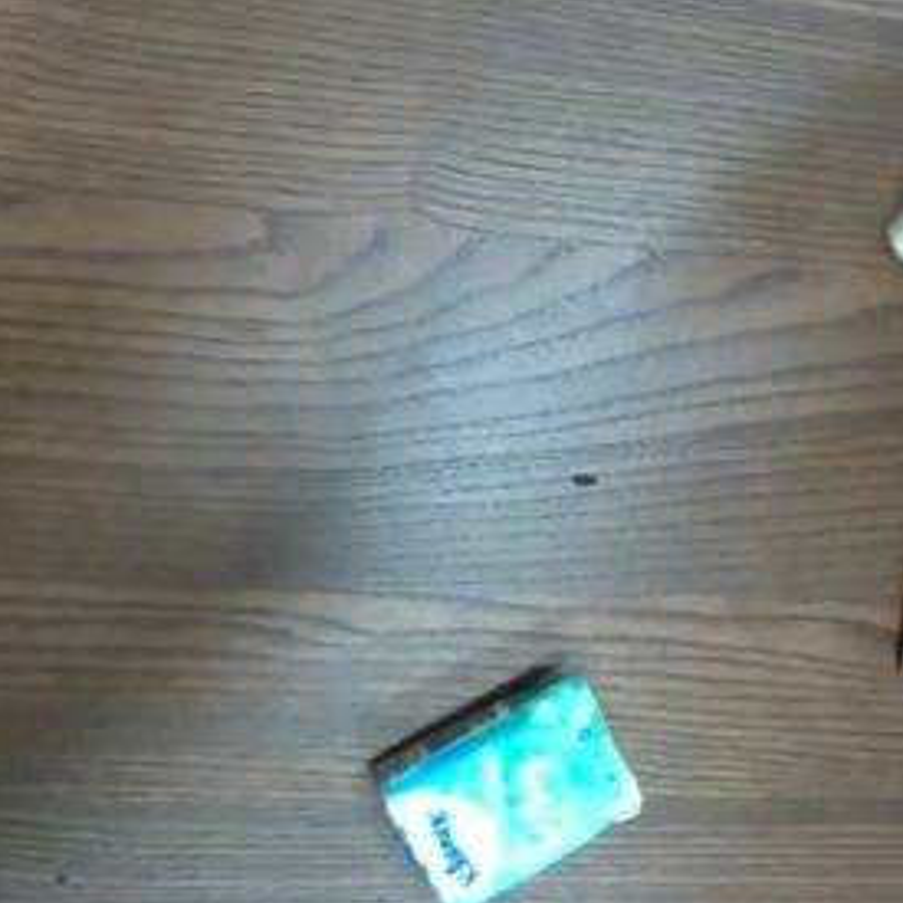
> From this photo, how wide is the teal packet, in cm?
7 centimetres
